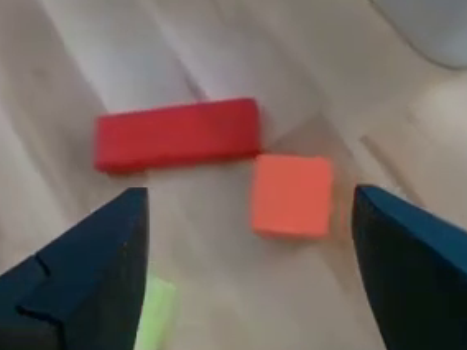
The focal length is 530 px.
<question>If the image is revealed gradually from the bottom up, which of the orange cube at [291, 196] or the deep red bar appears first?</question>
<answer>the orange cube</answer>
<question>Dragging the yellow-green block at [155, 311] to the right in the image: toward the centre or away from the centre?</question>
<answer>toward the centre</answer>
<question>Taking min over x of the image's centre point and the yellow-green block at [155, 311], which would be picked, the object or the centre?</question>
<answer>the object</answer>
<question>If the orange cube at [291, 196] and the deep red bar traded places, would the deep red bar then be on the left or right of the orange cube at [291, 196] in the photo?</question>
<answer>right</answer>
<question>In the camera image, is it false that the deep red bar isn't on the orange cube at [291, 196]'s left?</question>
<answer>yes</answer>
